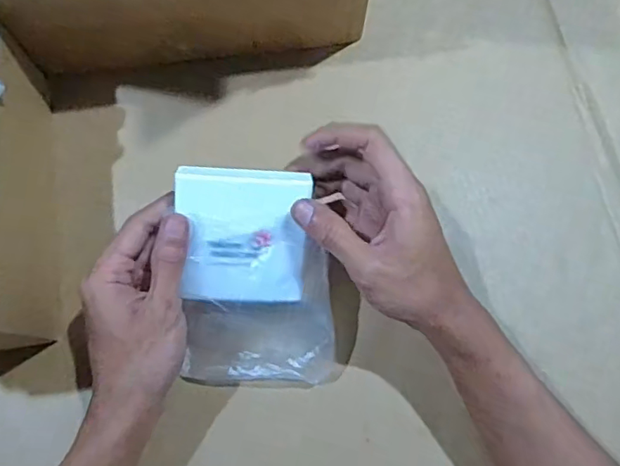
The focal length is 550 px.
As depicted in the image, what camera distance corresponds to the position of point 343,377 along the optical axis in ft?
1.309

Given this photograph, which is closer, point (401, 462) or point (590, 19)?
point (401, 462)

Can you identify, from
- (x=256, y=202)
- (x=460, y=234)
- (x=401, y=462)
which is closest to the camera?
(x=256, y=202)

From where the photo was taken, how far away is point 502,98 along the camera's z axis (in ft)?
1.507

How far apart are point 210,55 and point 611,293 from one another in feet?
1.214

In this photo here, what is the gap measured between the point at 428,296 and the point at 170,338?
0.159m

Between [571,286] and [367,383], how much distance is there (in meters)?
0.178

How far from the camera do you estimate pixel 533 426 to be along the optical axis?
1.076 feet

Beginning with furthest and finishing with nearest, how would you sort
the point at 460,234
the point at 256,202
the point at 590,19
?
the point at 590,19, the point at 460,234, the point at 256,202

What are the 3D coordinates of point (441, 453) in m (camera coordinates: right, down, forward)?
(0.092, 0.155, 0.386)

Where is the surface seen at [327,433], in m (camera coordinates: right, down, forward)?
(0.012, 0.142, 0.390)

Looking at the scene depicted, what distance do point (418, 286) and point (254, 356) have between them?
12.8 centimetres

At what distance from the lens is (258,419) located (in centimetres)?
39.4

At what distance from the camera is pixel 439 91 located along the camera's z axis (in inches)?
17.99

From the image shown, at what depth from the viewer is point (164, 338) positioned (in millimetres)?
335

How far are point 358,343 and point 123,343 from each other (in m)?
0.169

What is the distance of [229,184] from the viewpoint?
1.139 ft

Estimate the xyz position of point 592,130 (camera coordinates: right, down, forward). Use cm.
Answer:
(23.3, -8.4, 45.4)

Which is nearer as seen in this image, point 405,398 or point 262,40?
point 405,398

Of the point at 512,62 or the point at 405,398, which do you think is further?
the point at 512,62

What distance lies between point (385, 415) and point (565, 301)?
168 mm

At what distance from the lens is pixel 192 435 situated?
1.284 feet

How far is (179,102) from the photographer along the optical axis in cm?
45.5
